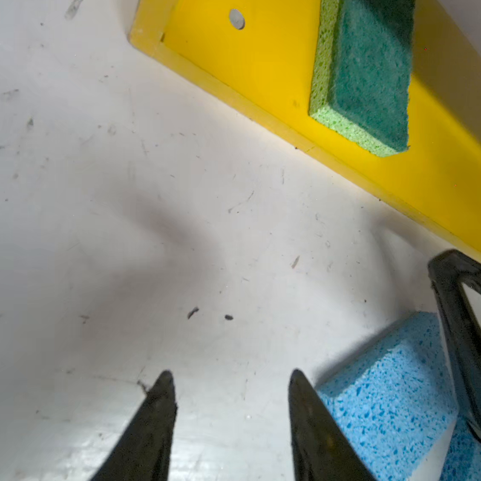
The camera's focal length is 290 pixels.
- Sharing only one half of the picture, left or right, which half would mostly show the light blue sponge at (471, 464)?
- right
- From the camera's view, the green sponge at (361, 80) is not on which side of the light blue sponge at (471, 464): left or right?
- right
